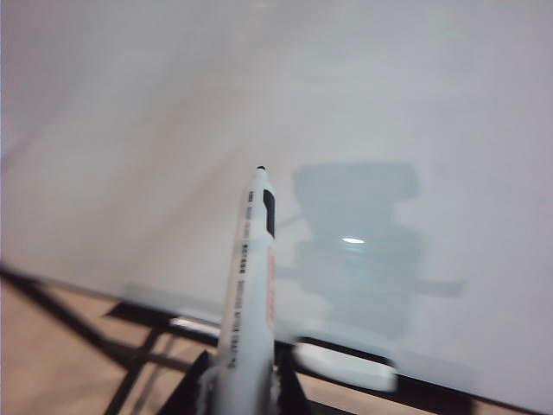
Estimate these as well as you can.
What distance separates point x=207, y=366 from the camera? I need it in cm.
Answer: ~8.9 cm
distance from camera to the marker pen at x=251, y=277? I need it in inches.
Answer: ~4.8 in
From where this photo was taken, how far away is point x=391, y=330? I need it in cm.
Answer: ~45.5 cm
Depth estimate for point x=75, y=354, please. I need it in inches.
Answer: ~58.8 in
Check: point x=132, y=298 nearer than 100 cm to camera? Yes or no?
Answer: Yes
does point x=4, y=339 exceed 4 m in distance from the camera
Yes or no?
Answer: No
